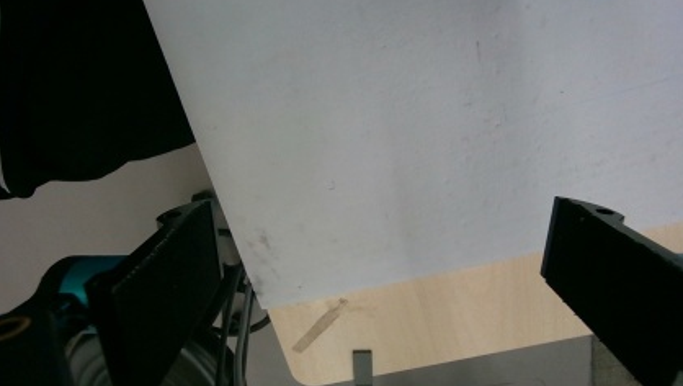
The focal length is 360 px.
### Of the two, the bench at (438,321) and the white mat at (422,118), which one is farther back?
bench

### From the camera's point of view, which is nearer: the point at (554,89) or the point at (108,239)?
point at (554,89)

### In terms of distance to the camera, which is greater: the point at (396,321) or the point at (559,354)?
point at (559,354)

